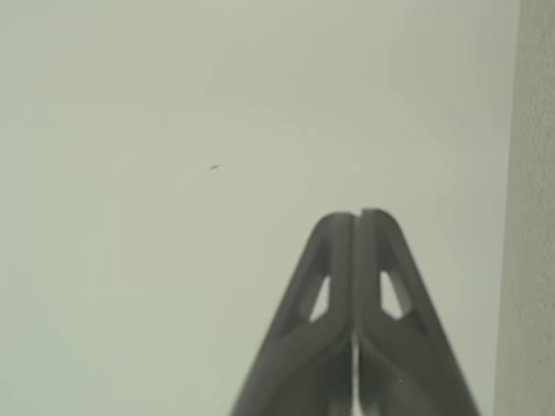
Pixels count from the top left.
(1) How far does the spot at (46,27) lie from the point of view of this shot in centimetres? A rough figure will do. Spell it out.
Solution: fifty-one centimetres
(2) How far does the spot at (180,52) lie from the point of view of this shot in centimetres? A rough figure will do. Spell it out.
Solution: fifty-one centimetres
(3) How far does the spot at (174,106) lie from the point of view of this shot in centimetres? A rough figure will do. Spell it out.
Solution: fifty-two centimetres
(4) How far does the spot at (31,208) lie from the point of view of this shot in centimetres? A rough figure will do. Spell it out.
Solution: fifty-seven centimetres
(5) How far does the spot at (120,68) lie from the point of view of this shot in centimetres? A rough figure will do. Spell it out.
Solution: fifty-two centimetres
(6) How far does the spot at (53,145) lie from the point of view of this shot in centimetres? A rough figure will do. Spell it out.
Solution: fifty-four centimetres
(7) The spot at (53,145) is how far from the spot at (46,27) in centimetres? A rough figure will do. Spell it out.
Solution: nine centimetres
(8) What's the length of the vector from the spot at (180,52) to the spot at (120,68) in centimetres? A rough figure will do. Spell it out.
Solution: five centimetres
